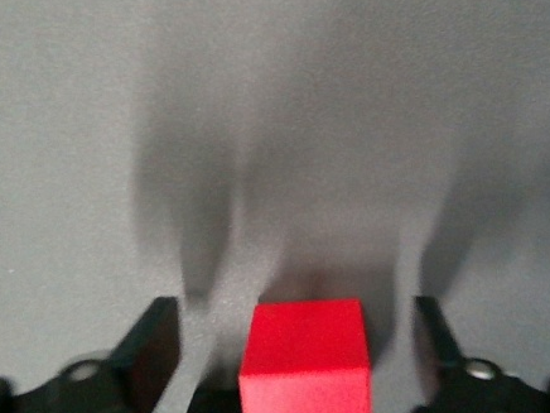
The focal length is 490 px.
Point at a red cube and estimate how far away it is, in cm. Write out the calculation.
Position in the image: (304, 378)
Endpoints: (239, 377), (369, 374)
Size in the image = sqrt((369 - 239)**2 + (377 - 374)**2) = 130 px
True size ~ 3.3 cm
Distance from the camera = focal length * true size / size in the image = 490 * 3.3 / 130 = 12.4 cm
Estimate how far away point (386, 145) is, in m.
0.146
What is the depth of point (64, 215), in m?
0.152
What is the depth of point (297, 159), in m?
0.147
